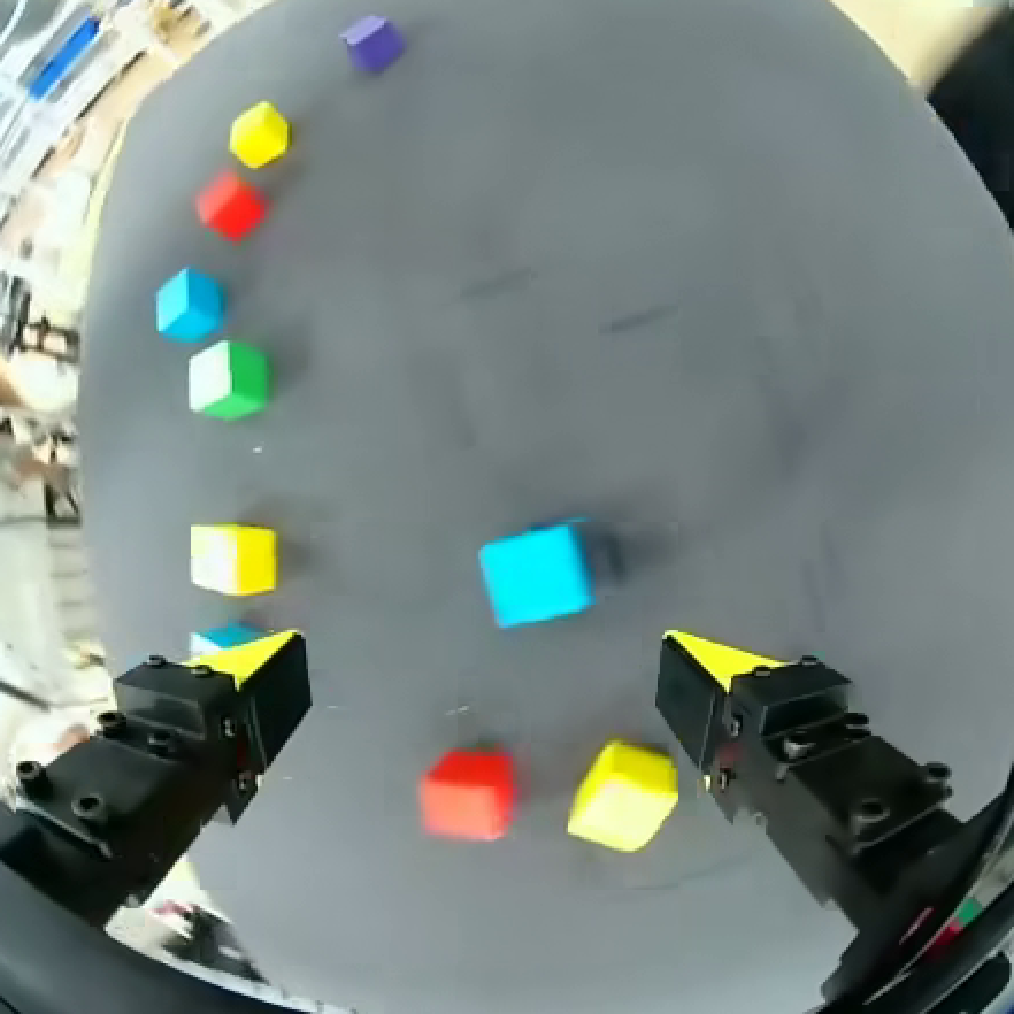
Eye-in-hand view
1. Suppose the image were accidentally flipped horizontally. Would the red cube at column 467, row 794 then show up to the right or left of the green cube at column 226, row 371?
Left
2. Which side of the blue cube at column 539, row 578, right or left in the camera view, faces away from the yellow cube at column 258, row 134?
Right
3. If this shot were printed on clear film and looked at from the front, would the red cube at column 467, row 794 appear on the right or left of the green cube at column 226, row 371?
Right
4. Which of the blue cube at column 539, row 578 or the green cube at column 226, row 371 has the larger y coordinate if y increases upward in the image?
The green cube
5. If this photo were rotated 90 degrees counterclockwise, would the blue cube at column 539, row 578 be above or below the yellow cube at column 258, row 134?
Above
